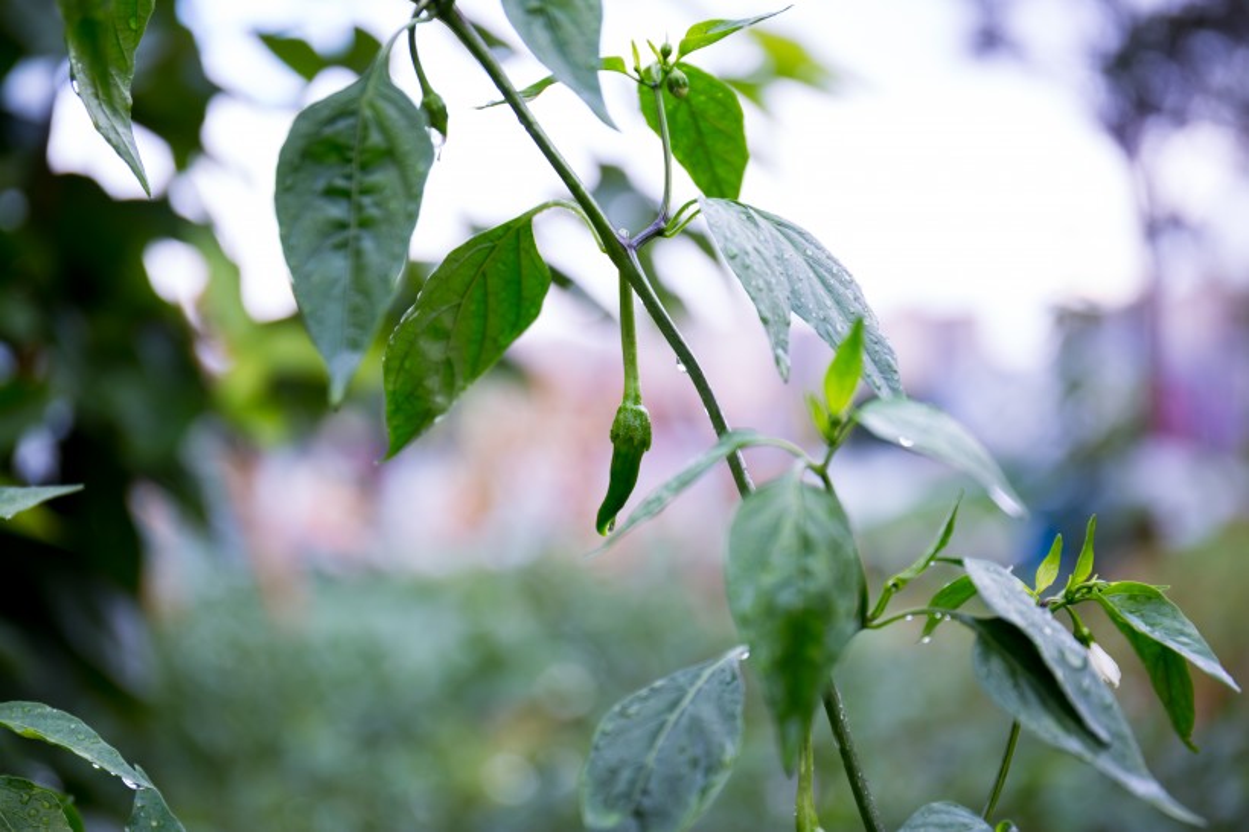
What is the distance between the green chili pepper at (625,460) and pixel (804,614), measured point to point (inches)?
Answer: Approximately 3.5 inches.
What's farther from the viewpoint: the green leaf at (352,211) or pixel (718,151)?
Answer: It's pixel (718,151).
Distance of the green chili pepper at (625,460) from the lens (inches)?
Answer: Approximately 15.0 inches.
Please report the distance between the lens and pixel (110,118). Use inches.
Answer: Approximately 13.5 inches.
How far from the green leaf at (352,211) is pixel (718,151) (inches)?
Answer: Around 4.7 inches.
